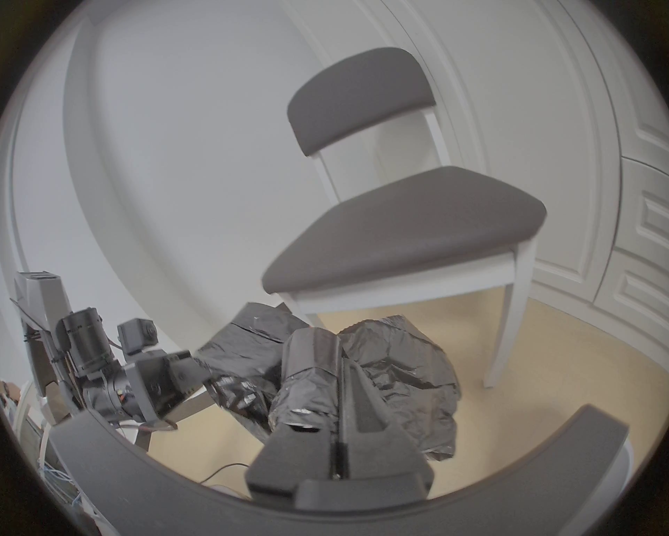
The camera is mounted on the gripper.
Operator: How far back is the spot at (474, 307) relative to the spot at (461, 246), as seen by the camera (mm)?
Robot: 358 millimeters
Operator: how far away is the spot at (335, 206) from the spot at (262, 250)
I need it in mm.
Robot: 490 millimeters
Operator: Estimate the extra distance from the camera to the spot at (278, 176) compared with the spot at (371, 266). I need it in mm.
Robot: 585 millimeters
